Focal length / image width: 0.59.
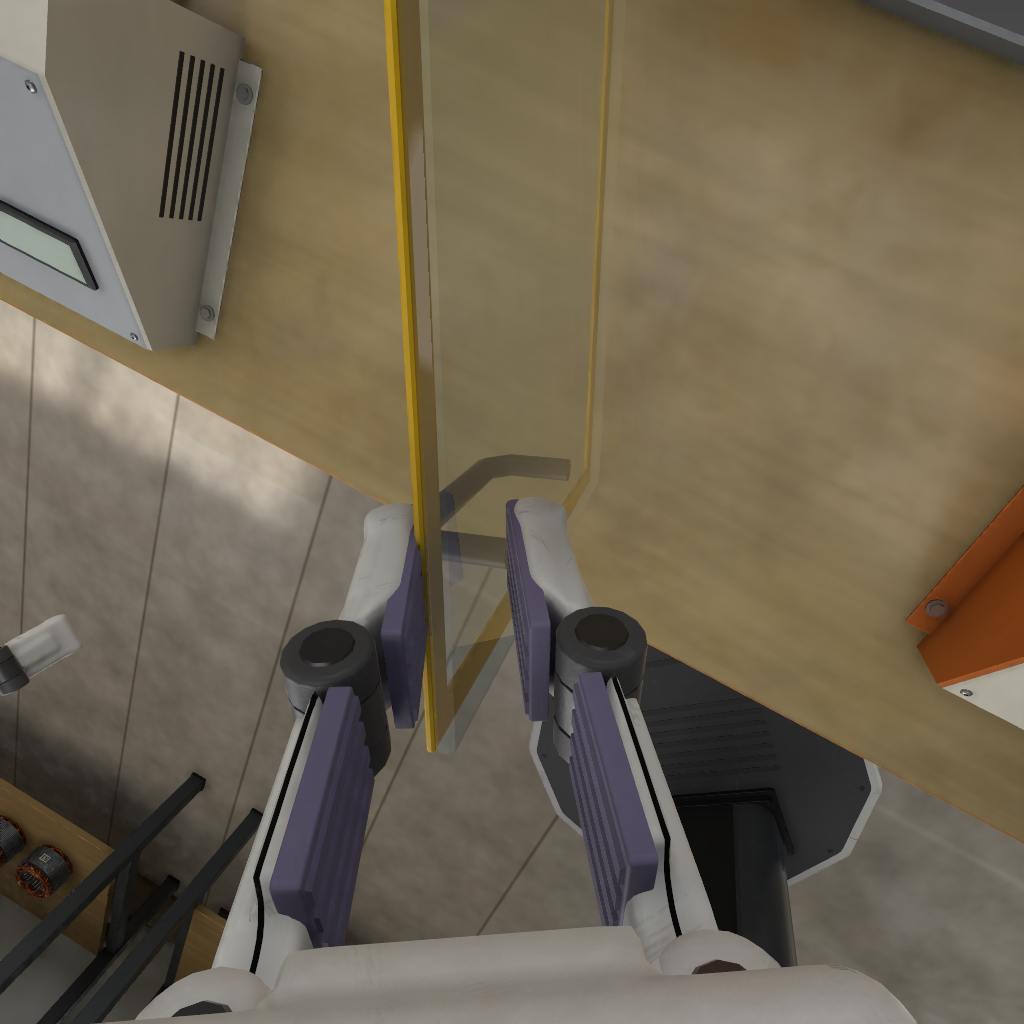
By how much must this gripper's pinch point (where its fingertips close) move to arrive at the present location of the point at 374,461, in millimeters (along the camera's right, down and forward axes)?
(-79, -48, 266)

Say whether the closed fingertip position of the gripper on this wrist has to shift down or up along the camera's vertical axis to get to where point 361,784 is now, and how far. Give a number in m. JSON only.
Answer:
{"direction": "down", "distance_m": 0.026}

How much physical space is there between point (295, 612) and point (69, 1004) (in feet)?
4.413

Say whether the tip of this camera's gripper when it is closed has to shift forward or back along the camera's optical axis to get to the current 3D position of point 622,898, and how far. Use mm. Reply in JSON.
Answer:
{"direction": "back", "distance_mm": 61}

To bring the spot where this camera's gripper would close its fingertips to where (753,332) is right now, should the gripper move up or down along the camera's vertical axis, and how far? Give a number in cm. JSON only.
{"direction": "up", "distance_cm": 10.5}

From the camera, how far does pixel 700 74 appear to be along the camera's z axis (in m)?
0.282

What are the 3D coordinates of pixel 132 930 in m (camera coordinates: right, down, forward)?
(-1.173, 1.294, 1.931)

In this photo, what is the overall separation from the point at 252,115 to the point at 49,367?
4.857ft

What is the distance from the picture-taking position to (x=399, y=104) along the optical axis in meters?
0.100

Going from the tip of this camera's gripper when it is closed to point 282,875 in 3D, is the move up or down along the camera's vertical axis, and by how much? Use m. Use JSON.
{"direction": "down", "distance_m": 0.025}

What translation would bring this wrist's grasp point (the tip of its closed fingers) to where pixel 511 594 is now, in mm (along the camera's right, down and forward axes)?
(9, 3, 2)

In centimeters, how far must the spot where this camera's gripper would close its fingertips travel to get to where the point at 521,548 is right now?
1.7

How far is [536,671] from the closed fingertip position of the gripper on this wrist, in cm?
3.1

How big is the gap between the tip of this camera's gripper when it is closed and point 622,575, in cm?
25.7

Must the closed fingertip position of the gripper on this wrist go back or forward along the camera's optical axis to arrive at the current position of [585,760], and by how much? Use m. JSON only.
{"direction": "back", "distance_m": 0.044}

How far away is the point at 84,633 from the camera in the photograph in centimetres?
178.2

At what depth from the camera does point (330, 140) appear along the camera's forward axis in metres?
0.339

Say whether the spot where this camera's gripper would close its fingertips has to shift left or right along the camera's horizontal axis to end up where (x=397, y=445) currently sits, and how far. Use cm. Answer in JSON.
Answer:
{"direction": "left", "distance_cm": 6.2}

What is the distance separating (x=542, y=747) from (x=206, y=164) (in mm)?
1013

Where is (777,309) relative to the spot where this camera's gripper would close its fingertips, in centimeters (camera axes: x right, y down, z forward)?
(13.9, -11.4, 17.0)
